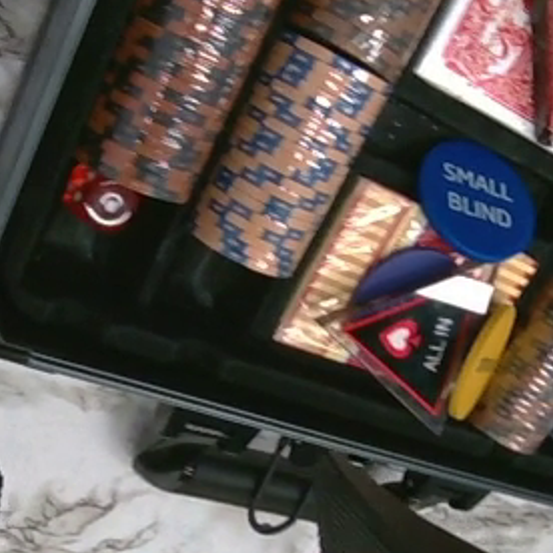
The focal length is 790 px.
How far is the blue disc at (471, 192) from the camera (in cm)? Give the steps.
True size ≈ 4.7 cm
Opposite edges: (447, 143), (505, 260)
Apparent size = √((505 - 447)² + (260 - 143)²) = 131 px
Depth = focal length · true size / apparent size = 790 · 4.7 / 131 = 28.3 cm
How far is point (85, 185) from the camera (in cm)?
24.0
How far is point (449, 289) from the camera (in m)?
0.28
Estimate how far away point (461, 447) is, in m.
0.32
